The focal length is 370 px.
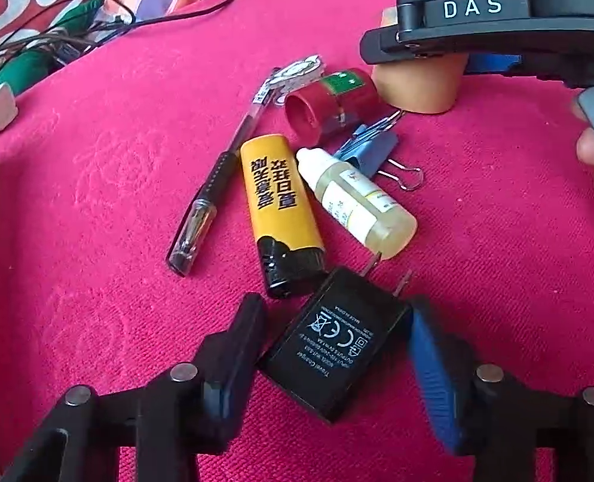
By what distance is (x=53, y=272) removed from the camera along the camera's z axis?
0.146 m

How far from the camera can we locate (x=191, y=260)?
0.140m

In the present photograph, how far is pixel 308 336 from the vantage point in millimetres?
106

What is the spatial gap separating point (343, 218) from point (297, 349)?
0.054 metres

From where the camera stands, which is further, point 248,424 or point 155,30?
point 155,30

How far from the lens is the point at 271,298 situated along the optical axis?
13.0 cm

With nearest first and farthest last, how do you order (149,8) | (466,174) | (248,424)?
1. (248,424)
2. (466,174)
3. (149,8)

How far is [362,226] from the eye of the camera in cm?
12.9

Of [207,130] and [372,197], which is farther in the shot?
[207,130]

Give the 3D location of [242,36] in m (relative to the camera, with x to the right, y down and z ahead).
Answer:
(-0.048, -0.164, 0.263)

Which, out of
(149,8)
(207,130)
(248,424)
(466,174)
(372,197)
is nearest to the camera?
(248,424)

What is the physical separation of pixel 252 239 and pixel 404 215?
0.061 m

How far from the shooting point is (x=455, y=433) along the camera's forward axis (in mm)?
65

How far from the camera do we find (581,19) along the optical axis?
0.063 meters

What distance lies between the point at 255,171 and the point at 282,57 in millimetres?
128

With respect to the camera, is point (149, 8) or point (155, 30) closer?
point (155, 30)

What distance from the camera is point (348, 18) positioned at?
27.1cm

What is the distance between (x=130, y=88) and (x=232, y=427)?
0.243 metres

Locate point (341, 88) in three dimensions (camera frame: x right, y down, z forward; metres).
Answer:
(0.020, -0.071, 0.161)

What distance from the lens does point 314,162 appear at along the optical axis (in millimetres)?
150

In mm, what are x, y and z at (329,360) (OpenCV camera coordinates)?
(9, 35, 102)

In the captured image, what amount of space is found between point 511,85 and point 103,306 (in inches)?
10.67

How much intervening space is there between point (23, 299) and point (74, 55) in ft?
1.311
